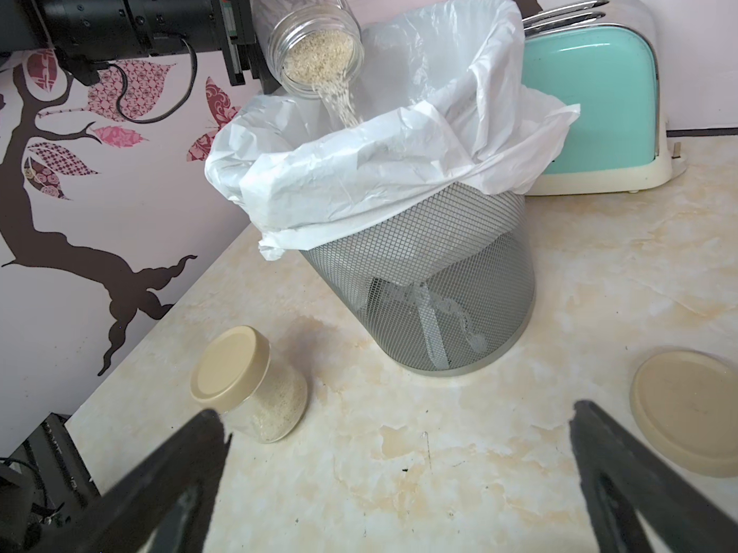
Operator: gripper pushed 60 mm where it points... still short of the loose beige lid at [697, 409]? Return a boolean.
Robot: true
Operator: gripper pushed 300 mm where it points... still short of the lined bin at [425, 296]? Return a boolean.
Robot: false
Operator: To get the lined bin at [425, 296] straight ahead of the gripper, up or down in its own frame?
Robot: In the end effector's frame, the vertical direction toward the lined bin at [425, 296] is down.
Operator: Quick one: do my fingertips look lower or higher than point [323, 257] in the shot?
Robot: The fingertips are lower in the shot.
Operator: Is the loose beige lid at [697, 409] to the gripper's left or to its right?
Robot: My answer: right.
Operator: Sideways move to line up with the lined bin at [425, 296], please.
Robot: Best guess: 2.1 cm right.
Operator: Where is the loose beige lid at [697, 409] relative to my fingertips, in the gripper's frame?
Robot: It's 23.8 cm right, 16.3 cm down and 13.2 cm forward.
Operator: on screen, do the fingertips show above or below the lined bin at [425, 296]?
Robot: The fingertips appear below the lined bin at [425, 296] in the picture.
